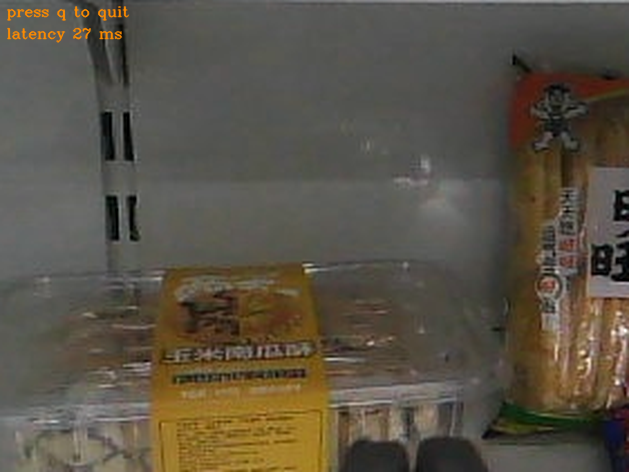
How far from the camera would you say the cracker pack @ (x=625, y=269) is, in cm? 59.1
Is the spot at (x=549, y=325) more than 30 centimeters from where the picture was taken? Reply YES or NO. YES.
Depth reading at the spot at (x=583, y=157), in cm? 59.3
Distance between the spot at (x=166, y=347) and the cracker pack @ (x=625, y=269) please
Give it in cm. 25.5
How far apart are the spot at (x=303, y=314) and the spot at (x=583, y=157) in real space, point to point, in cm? 18.3
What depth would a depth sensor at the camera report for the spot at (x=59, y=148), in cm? 64.9
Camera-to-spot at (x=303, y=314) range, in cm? 52.7
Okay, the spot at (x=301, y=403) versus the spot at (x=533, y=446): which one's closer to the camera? spot at (x=301, y=403)
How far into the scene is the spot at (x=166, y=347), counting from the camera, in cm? 49.3
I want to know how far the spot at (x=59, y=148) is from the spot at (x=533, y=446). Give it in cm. 31.6
